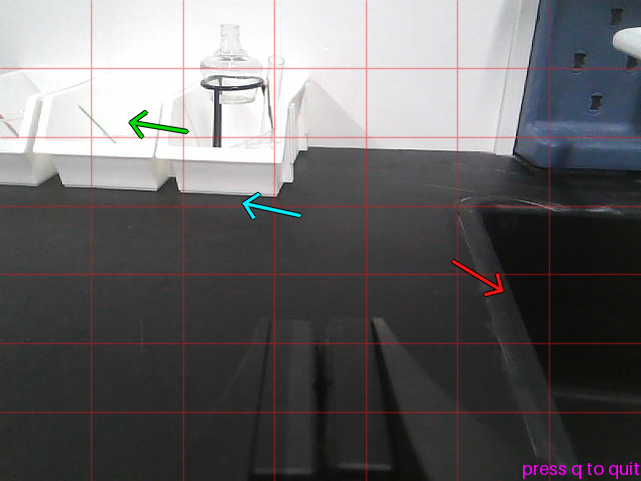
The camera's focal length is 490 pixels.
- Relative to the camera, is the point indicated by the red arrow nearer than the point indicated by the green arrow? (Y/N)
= Y
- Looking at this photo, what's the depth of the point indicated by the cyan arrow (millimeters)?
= 615
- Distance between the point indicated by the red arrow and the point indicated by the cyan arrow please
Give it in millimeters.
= 319
